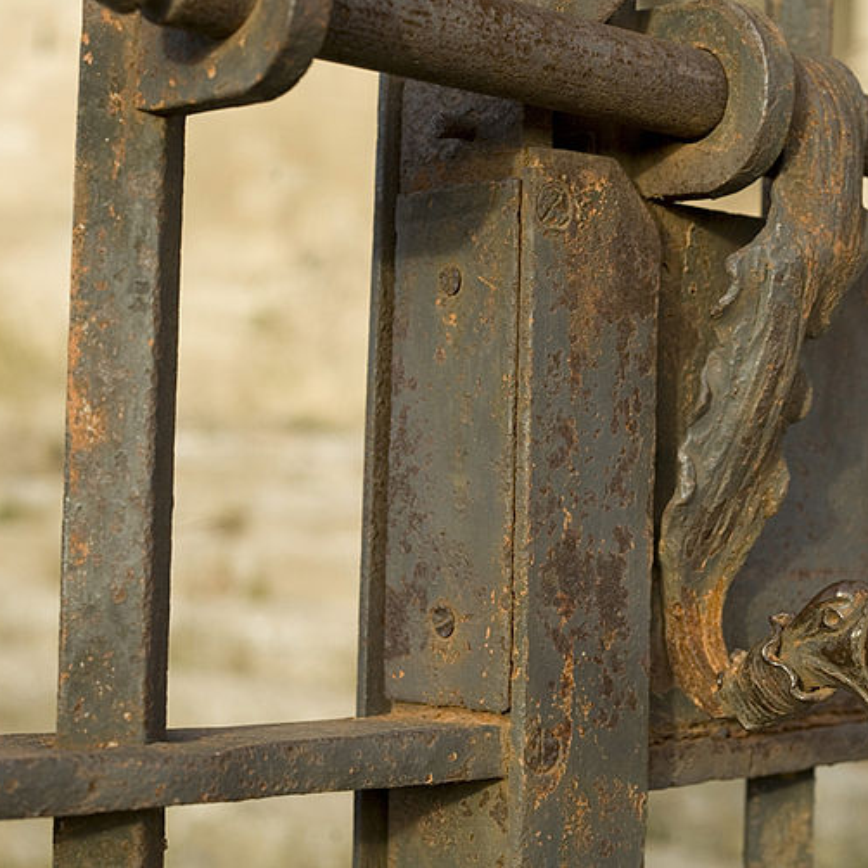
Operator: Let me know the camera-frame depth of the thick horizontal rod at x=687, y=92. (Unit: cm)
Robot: Roughly 85.9 cm.
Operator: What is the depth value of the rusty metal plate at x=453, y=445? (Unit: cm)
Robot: It's roughly 86.4 cm from the lens.
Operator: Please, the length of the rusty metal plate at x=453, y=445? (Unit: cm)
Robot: I'd guess 17.4 cm.
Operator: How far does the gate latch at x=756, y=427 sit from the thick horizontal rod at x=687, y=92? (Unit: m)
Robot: They're about 0.119 m apart.
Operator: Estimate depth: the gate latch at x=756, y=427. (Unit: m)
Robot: About 0.891 m from the camera.
